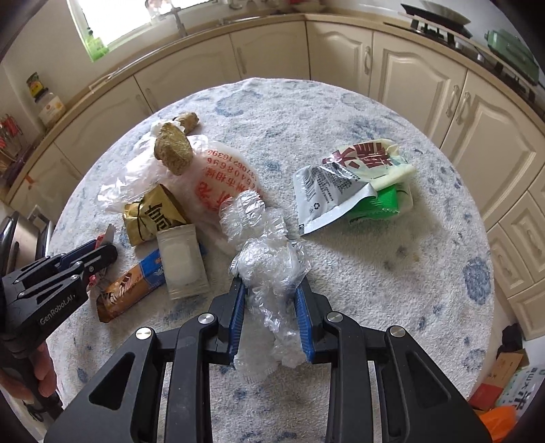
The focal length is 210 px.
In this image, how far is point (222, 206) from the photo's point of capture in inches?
5.24

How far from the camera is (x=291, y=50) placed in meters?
0.793

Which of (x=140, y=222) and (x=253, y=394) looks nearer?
(x=253, y=394)

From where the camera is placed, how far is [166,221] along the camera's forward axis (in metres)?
0.139

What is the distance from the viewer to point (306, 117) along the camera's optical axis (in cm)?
21.3

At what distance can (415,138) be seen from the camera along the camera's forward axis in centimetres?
17.6

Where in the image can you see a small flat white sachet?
(182,262)

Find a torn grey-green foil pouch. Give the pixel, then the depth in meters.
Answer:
[354, 184], 0.118 meters

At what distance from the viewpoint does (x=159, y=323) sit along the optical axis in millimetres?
121

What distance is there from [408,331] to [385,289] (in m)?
0.033

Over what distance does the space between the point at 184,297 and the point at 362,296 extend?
11.4cm

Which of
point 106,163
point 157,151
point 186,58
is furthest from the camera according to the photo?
point 186,58

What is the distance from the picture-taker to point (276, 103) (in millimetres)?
240

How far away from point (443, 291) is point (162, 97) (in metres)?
0.979

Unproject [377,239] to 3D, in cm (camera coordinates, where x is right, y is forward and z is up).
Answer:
(7.5, 13.0, -1.1)

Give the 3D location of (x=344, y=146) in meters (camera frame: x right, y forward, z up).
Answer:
(0.064, 0.159, 0.064)

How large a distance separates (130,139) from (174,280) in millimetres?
284

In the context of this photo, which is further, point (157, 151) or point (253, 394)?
point (157, 151)

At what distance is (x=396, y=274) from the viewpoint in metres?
0.116
